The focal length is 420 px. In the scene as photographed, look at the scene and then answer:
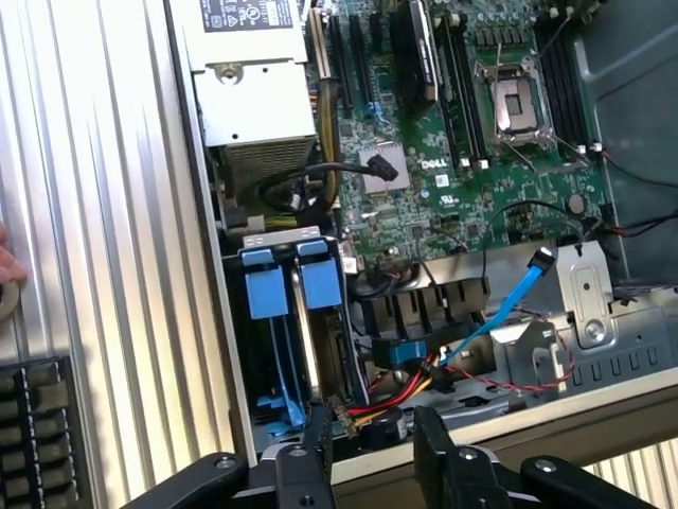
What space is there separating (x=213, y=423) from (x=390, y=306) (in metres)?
0.204

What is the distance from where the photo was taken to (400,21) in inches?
14.40

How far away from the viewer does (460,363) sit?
1.040 ft

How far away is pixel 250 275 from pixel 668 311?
0.362m

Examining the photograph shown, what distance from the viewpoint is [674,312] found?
0.360 meters

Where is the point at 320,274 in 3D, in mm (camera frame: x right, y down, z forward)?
(-11, 9, 247)

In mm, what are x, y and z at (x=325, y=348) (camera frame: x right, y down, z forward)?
(-7, 53, 250)

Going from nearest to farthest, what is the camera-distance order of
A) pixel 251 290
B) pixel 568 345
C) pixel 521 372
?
1. pixel 251 290
2. pixel 521 372
3. pixel 568 345

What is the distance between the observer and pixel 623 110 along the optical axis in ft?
1.371

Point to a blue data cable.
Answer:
(510, 302)

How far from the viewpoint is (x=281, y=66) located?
241mm

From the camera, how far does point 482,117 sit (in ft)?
1.404

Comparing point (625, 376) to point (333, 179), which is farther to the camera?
point (625, 376)

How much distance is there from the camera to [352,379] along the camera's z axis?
25.3cm

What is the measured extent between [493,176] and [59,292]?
42.6cm

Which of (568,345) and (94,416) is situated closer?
(568,345)

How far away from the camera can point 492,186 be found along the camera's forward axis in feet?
1.403

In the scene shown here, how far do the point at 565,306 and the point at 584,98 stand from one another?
0.259 metres
